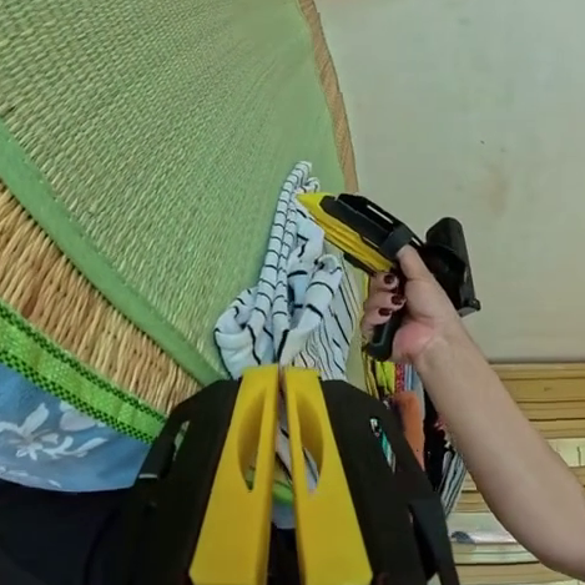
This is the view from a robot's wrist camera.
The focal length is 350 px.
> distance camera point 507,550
1119 millimetres
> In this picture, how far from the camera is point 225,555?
54 millimetres
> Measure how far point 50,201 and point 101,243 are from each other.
27 millimetres
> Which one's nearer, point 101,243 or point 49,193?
point 49,193
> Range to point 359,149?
1037 millimetres
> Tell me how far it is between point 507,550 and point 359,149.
1740 millimetres
